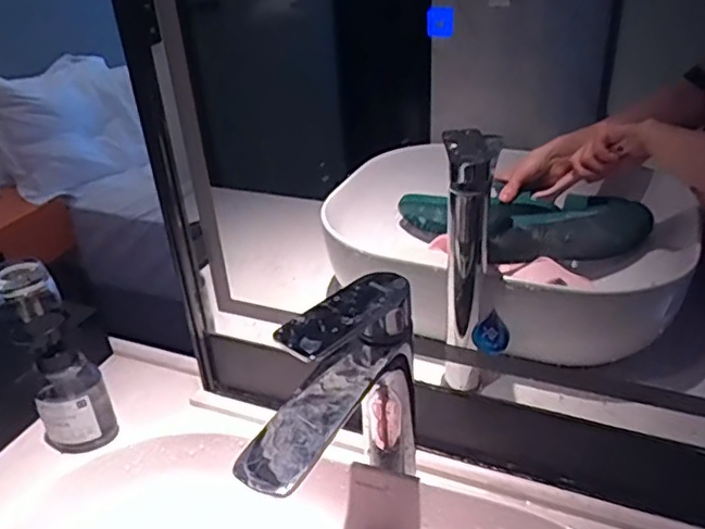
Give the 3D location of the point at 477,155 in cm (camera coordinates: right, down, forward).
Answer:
(13.0, -11.3, 66.5)

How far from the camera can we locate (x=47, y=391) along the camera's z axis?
737mm

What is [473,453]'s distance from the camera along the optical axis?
0.697m

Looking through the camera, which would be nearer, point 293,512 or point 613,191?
point 293,512

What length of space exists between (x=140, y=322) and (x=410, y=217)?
1181 mm

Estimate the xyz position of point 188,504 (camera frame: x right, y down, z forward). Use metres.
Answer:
(-0.143, 0.210, 0.560)

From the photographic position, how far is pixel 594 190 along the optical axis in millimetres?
906

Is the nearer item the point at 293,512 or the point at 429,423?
the point at 293,512

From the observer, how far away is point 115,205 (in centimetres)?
188.1

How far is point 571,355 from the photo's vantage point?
0.812 metres

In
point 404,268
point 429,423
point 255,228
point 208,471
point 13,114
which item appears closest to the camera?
point 208,471

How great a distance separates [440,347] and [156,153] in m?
0.440

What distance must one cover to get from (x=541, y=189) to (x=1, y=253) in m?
1.451

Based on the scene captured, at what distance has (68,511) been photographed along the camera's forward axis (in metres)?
0.527

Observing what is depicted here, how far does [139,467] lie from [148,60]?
0.370 m

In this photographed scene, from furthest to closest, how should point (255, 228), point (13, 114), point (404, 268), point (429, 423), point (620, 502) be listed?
1. point (13, 114)
2. point (255, 228)
3. point (404, 268)
4. point (429, 423)
5. point (620, 502)

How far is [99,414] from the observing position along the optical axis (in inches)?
29.50

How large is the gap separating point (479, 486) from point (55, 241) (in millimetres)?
1566

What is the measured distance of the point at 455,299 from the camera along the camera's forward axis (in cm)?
75.9

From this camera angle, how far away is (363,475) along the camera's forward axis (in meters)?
0.521

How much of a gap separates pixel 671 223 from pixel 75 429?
82.1 cm

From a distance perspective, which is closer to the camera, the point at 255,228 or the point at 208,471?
the point at 208,471

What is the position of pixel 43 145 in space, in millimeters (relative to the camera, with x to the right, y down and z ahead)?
(-959, -371, 1992)
